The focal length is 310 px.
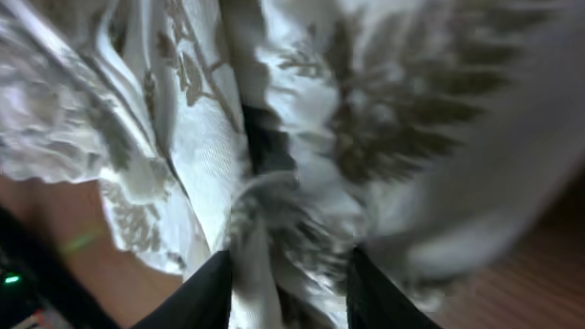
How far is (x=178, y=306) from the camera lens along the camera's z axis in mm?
62

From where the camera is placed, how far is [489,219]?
8.9cm

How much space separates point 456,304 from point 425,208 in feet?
0.145

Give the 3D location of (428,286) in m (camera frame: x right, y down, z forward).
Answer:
(0.047, 0.042, 0.107)

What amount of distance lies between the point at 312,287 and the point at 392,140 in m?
0.056

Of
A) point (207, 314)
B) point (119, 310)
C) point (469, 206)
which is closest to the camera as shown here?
point (207, 314)

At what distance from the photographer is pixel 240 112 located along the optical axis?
0.328 feet

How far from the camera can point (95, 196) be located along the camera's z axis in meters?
0.231

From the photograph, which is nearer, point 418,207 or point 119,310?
point 418,207

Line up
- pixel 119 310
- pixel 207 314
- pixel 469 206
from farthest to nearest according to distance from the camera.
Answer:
pixel 119 310 > pixel 469 206 > pixel 207 314

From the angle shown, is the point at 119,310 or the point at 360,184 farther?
the point at 119,310

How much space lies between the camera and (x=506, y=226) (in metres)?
0.089

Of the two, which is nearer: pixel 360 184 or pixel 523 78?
pixel 523 78

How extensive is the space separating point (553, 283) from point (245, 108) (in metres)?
0.105

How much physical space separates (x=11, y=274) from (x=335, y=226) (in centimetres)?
45.4

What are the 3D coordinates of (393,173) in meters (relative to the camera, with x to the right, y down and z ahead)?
(0.030, 0.002, 0.091)

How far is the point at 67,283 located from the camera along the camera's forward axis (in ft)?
1.186

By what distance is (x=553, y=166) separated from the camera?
0.254 feet

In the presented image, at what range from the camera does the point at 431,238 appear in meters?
0.096

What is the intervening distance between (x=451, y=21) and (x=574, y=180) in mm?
50

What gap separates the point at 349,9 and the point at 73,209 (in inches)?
11.43

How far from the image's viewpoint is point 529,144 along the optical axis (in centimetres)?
7.7

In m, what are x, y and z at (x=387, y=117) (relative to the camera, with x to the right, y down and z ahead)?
(0.027, -0.013, 0.086)
